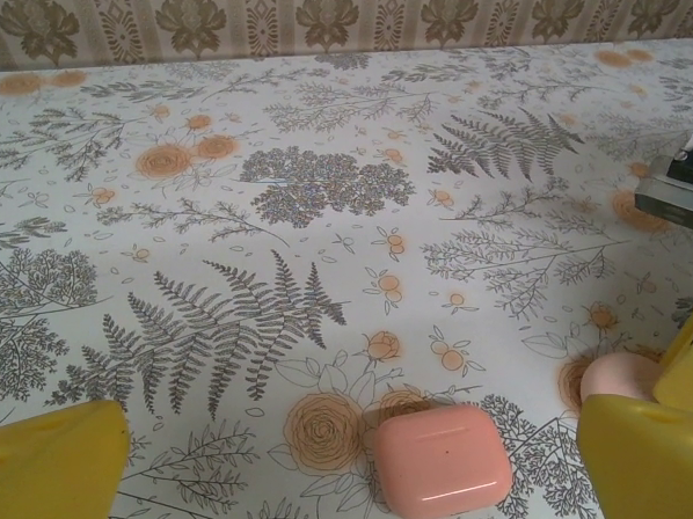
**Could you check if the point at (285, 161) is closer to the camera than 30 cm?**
No.

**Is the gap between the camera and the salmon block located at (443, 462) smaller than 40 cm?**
Yes.

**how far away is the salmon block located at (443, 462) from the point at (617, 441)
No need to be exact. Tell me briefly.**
I'd say 13 cm.

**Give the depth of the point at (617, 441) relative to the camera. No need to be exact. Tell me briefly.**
Estimated at 8 cm.

